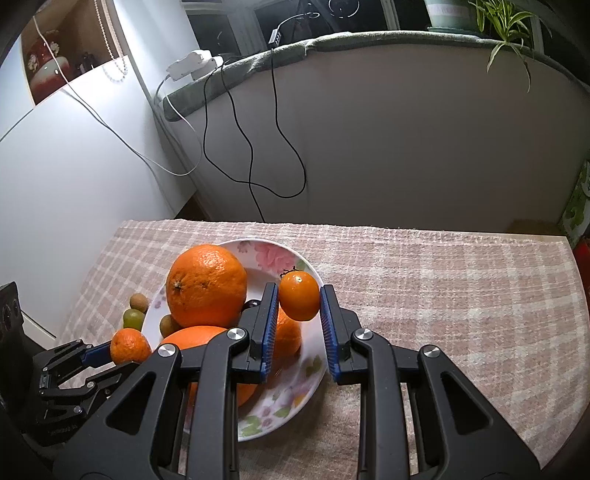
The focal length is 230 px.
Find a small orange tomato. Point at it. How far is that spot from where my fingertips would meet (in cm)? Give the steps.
Where the fingertips would meet: at (298, 295), depth ≈ 12.9 cm
Small orange tomato: at (298, 287), depth ≈ 11.7 cm
Ahead = object depth - fingertip depth = 11.7 - 12.9 = -1.2 cm
Right of the fingertips ≈ 0.0 cm
Down from the fingertips ≈ -0.8 cm
Total distance = sqrt(ahead^2 + right^2 + down^2) = sqrt((-1.2)^2 + 0.0^2 + (-0.8)^2) = 1.4 cm
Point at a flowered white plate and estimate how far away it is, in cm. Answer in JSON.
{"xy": [291, 384], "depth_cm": 12.4}
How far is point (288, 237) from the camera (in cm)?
25.3
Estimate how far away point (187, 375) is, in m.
0.063
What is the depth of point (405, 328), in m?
0.150
